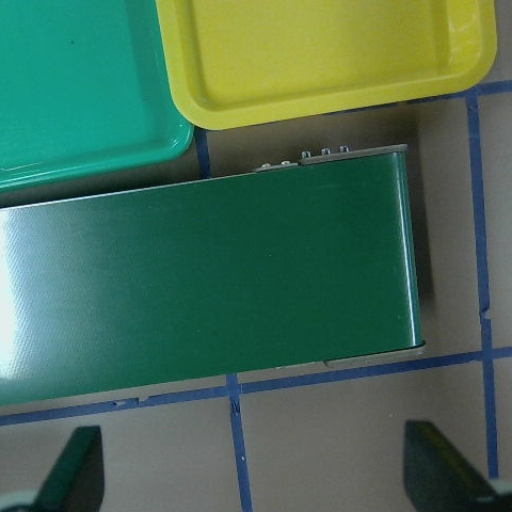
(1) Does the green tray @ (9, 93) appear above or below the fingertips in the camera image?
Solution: above
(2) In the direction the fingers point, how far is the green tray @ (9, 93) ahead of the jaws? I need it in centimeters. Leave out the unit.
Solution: 27.7
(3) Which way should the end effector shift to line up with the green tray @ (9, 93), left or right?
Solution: left
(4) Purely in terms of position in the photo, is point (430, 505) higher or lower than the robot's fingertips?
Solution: lower
